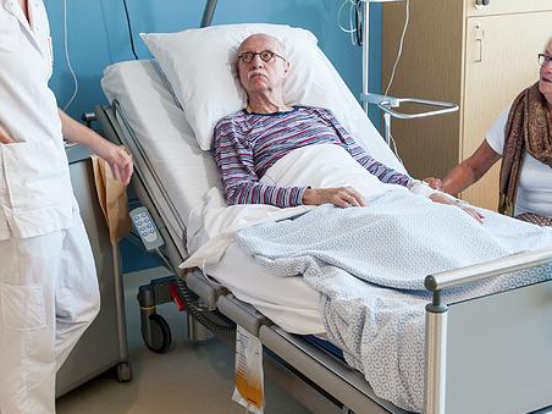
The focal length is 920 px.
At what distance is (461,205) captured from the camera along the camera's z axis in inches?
106

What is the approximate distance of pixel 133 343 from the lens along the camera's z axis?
3.32m

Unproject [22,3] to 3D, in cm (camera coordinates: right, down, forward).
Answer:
(-62, -50, 225)

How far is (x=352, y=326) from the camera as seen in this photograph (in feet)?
6.44

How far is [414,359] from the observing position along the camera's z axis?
1.81m

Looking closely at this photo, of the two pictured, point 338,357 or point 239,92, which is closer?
point 338,357

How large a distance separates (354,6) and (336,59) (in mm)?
275

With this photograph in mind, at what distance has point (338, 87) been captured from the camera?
10.6ft

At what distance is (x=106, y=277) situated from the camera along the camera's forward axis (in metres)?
2.90

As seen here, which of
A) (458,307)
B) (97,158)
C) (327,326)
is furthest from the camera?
(97,158)

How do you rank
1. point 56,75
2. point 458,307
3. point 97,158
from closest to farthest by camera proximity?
1. point 458,307
2. point 97,158
3. point 56,75

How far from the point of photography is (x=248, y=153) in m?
2.86

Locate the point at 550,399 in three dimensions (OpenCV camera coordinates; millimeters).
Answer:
(566, 398, 1909)

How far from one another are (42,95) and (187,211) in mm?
686

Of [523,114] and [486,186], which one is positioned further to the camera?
[486,186]

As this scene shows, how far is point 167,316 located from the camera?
3.53 metres

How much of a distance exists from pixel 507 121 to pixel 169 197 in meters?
1.12

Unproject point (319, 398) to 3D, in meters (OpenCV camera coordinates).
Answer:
(0.10, 0.46, 2.23)

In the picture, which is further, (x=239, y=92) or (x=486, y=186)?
(x=486, y=186)

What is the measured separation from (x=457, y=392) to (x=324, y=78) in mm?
1647

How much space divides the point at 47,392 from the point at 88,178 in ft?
2.32

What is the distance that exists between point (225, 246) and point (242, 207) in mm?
152

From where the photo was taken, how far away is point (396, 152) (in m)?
4.12
